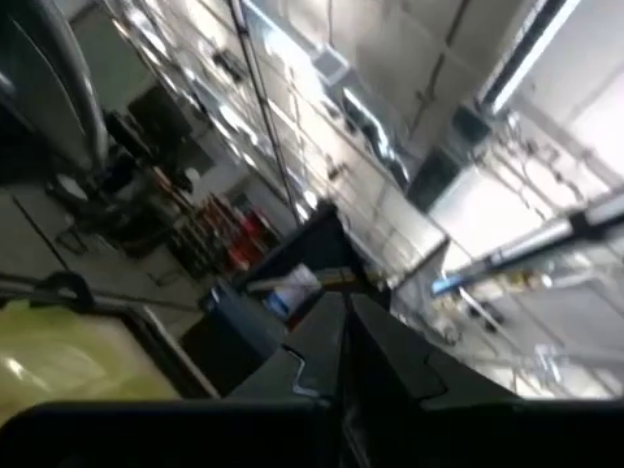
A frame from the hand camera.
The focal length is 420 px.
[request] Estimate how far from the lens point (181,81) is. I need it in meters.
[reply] 5.155 meters
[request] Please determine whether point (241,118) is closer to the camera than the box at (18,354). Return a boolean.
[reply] false
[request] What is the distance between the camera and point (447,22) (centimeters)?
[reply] 251.7 centimeters
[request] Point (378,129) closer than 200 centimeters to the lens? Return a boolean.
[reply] false
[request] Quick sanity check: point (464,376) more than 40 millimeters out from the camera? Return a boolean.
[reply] true
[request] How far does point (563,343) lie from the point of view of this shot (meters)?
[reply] 4.329 meters
